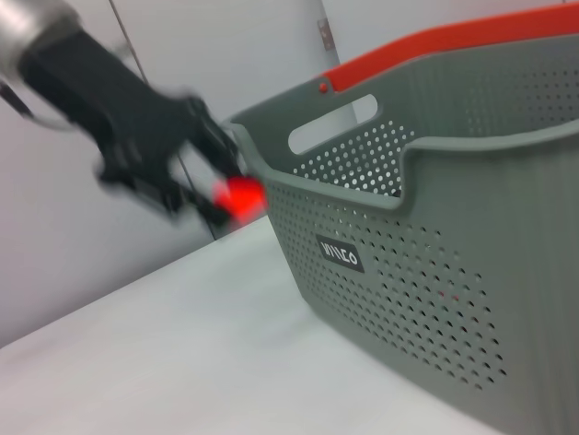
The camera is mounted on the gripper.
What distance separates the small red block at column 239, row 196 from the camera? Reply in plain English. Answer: Relative to the camera, the small red block at column 239, row 196 sits at a depth of 0.444 meters.
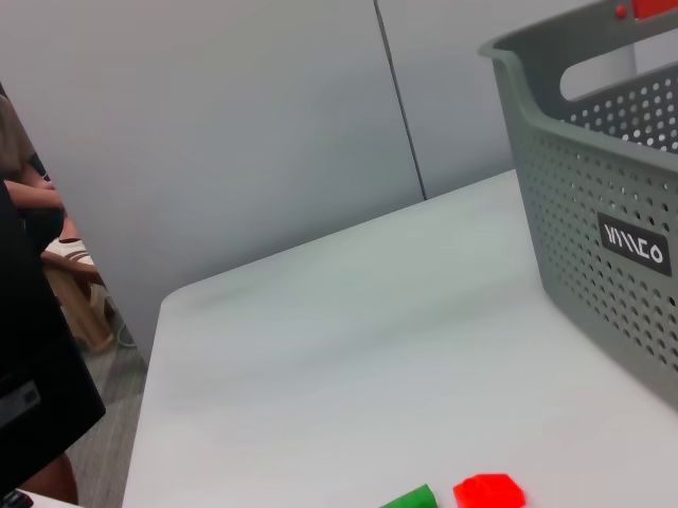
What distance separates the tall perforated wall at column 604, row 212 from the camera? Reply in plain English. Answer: Relative to the camera, the tall perforated wall at column 604, row 212 sits at a depth of 0.343 meters.
